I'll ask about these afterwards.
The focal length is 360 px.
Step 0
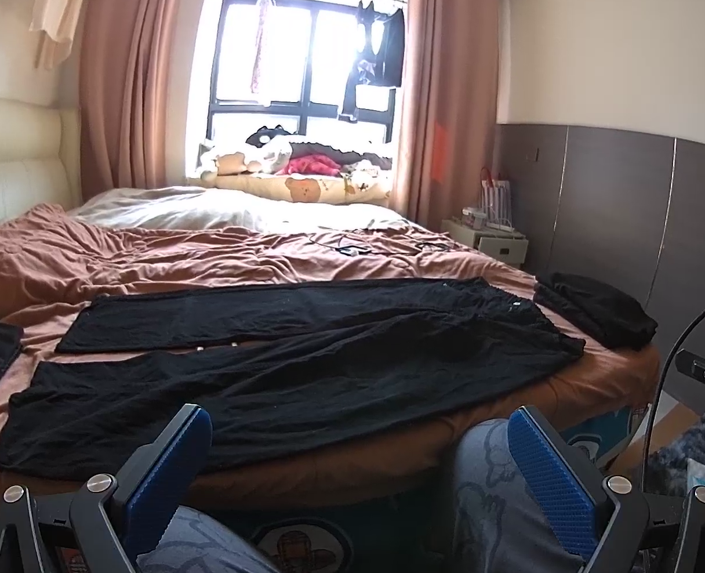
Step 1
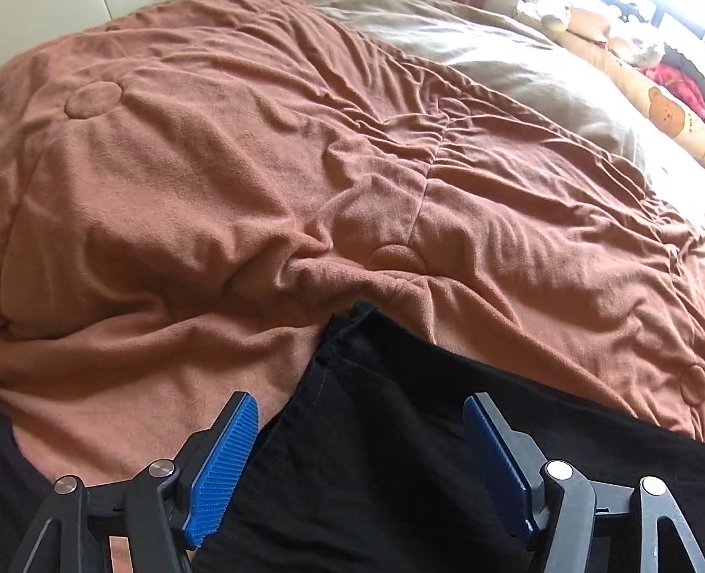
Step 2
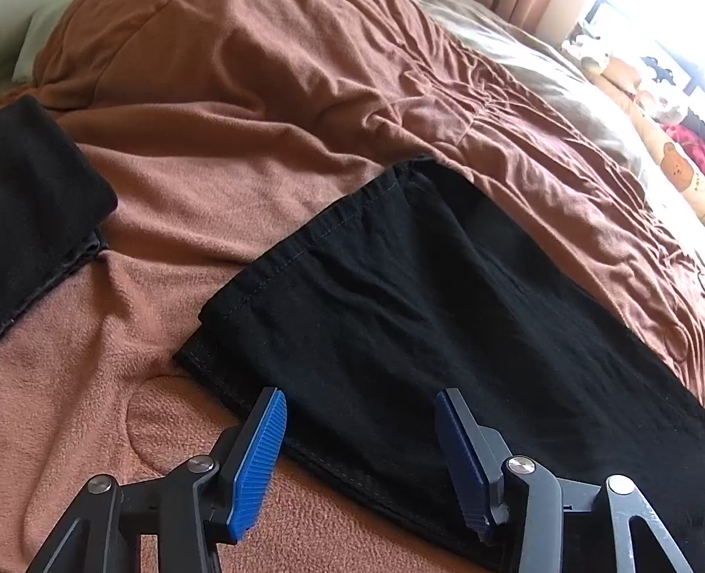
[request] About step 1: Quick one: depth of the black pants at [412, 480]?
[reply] 0.20 m
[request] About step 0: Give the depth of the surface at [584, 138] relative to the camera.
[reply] 1.52 m
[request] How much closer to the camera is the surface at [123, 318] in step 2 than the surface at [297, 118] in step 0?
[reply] 2.44 m
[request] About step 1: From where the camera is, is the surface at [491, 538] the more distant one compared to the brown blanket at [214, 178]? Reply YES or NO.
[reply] NO
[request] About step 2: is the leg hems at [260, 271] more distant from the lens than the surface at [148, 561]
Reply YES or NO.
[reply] YES
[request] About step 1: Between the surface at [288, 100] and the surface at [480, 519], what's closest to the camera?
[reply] the surface at [480, 519]
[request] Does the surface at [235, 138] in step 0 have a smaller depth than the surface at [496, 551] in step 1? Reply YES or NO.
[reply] NO
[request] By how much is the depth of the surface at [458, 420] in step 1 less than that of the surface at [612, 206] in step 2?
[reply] 0.21 m
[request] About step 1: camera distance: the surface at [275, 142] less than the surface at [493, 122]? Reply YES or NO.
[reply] YES
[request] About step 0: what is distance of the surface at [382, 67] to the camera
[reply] 2.11 m
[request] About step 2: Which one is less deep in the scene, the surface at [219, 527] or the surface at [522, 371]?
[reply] the surface at [219, 527]
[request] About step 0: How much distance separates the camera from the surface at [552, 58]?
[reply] 1.62 m
